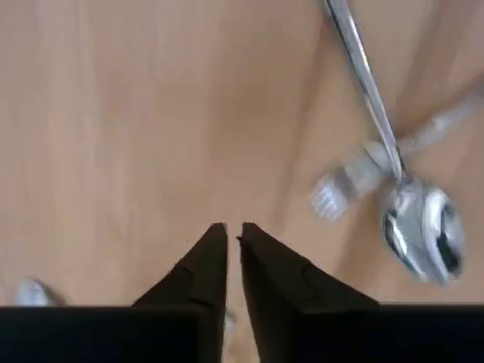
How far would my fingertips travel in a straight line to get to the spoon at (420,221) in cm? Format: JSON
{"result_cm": 13.5}

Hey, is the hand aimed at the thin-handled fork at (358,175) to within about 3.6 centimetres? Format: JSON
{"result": false}

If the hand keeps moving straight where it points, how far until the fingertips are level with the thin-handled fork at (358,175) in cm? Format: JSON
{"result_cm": 8.2}

